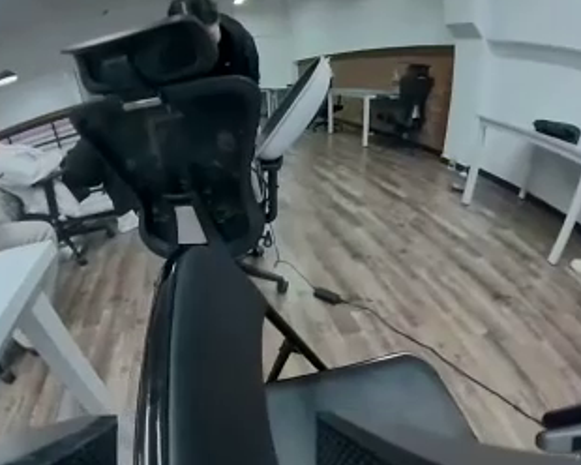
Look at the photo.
The scene depth at the backrest near column 212, row 434 is 14.5 cm.
The real-world distance between the backrest near column 212, row 434 and the spot at column 120, row 336 is approximately 125.6 cm.
The Euclidean distance from the spot at column 119, row 81 to the spot at column 411, row 351 measures 135.2 cm.
